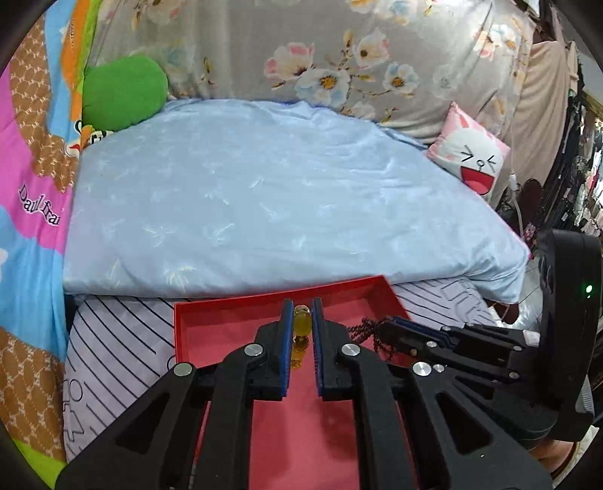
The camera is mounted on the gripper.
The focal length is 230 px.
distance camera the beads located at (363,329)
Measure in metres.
0.180
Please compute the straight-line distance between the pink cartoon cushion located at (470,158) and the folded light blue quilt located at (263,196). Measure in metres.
0.922
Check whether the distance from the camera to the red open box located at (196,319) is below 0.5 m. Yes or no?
Yes
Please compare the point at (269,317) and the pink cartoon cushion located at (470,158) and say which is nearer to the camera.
point at (269,317)
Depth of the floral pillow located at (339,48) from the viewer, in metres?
0.626
